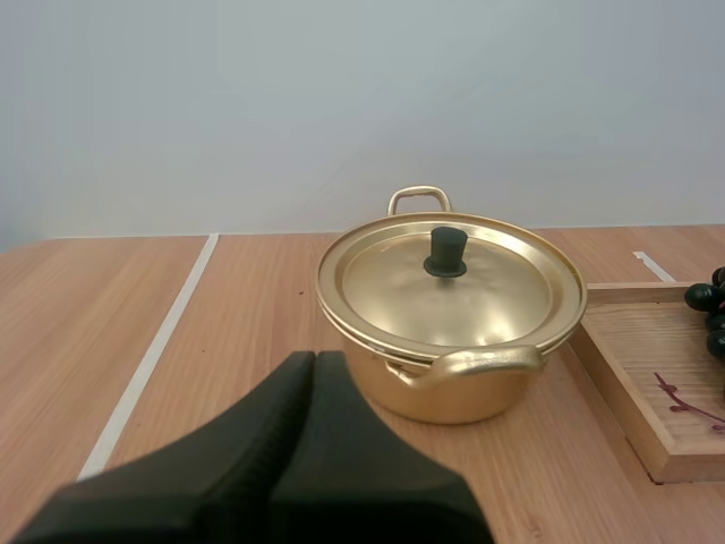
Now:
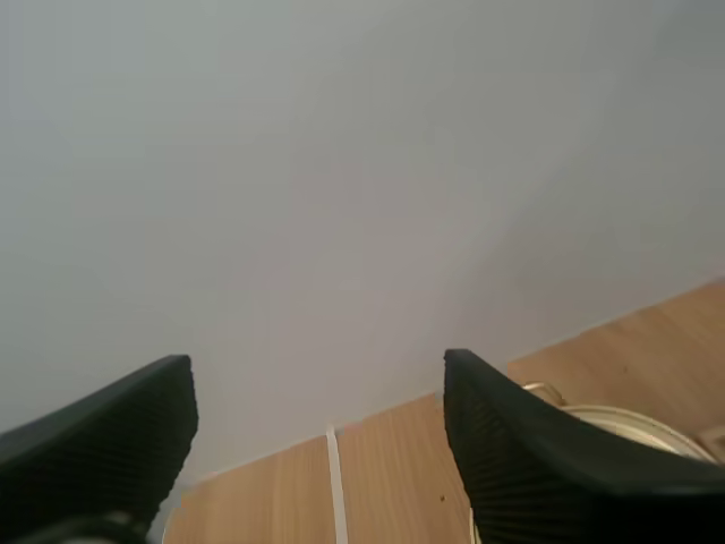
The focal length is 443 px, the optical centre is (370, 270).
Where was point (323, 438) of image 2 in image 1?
[205, 237]
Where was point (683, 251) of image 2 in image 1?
[596, 178]
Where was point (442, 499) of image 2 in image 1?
[300, 293]
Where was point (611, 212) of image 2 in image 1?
[550, 98]
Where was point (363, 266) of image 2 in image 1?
[318, 36]
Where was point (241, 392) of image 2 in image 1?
[144, 134]
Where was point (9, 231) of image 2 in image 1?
out of view
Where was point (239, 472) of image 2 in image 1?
[102, 240]
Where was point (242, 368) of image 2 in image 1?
[157, 103]
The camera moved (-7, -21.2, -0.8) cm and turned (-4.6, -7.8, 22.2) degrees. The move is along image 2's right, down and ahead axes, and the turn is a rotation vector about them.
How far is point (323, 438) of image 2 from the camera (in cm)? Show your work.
In image 1: (205, 237)
Lens distortion: small
Corrected for the turn = (205, 237) rotated by (4.6, 7.8, -22.2) degrees = (262, 255)
Disparity in y = 255 − 438 = -183 px
Pixels from centre = 255 − 270 = -15 px
Depth = (focal length × move down − pixels from centre × move ahead) ÷ disparity = (443 × (-21.2) − (-15) × (-0.8)) ÷ (-183) = (-9391.6 − 12) ÷ (-183) = -9403.6 ÷ (-183) = 51.4 cm
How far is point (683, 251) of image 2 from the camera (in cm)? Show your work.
In image 1: (596, 178)
Lens distortion: small
Corrected for the turn = (596, 178) rotated by (4.6, 7.8, -22.2) degrees = (618, 32)
Disparity in y = 32 − 251 = -219 px
Pixels from centre = 32 − 270 = -238 px
Depth = (focal length × move down − pixels from centre × move ahead) ÷ disparity = (443 × (-21.2) − (-238) × (-0.8)) ÷ (-219) = (-9391.6 − 190.4) ÷ (-219) = -9582 ÷ (-219) = 43.8 cm
